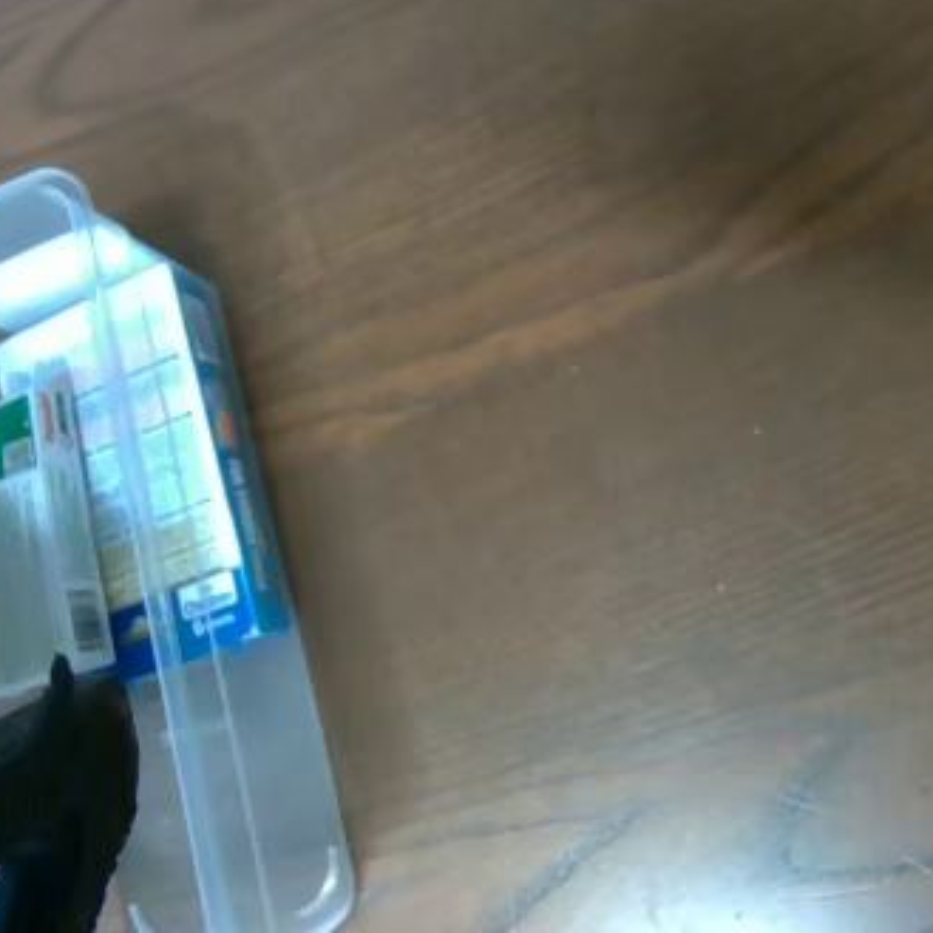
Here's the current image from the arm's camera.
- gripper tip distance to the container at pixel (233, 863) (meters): 0.304
